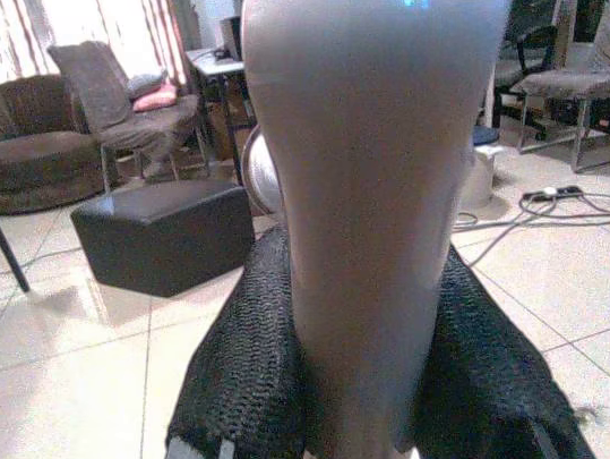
Q1. What distance is pixel (246, 330) from the camera at?
A1. approx. 62 mm

Q2. Give the 3D distance separating pixel (152, 442) and pixel (246, 330).
A2. approx. 1084 mm

Q3. Identify the one closer to the camera: pixel (346, 433) or pixel (584, 363).
A3. pixel (346, 433)

